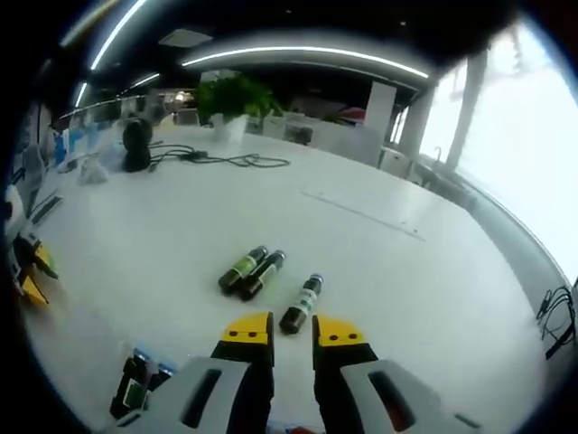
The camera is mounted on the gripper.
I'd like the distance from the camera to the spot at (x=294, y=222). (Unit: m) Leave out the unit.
0.299
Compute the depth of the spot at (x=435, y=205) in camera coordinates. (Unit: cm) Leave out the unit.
59.7
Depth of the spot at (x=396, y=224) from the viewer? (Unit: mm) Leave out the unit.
367
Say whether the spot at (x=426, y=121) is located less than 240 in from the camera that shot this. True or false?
True.
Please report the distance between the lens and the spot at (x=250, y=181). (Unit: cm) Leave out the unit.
41.1
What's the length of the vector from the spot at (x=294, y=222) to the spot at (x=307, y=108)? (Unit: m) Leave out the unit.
4.844
